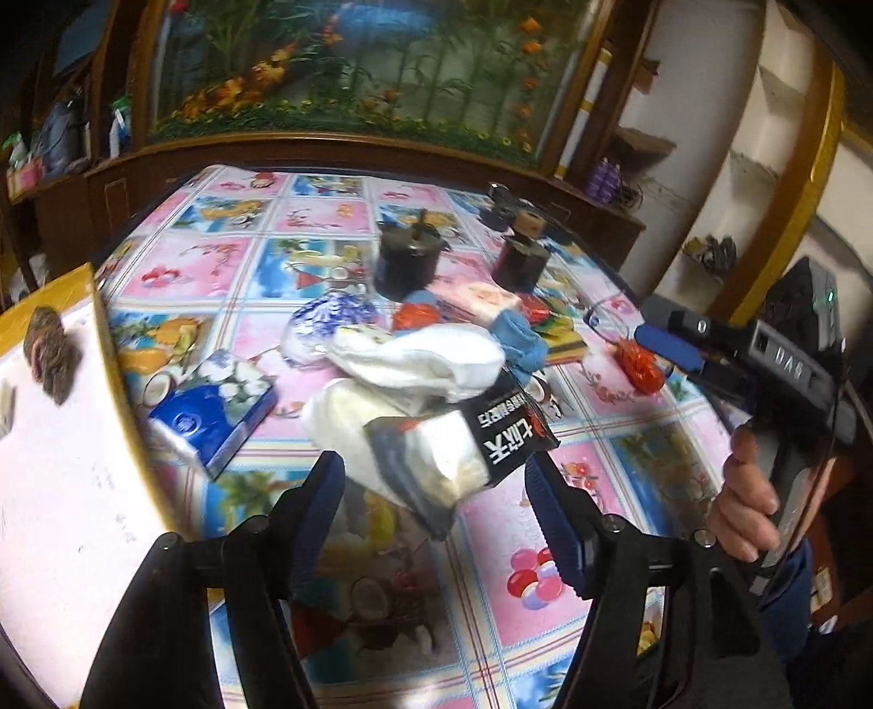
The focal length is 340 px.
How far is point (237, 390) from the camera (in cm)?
17.8
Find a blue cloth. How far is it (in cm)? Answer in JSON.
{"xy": [525, 350], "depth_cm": 25.0}
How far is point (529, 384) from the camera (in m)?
0.287
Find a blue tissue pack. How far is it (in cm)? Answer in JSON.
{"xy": [207, 417], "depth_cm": 16.0}
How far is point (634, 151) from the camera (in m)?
1.163
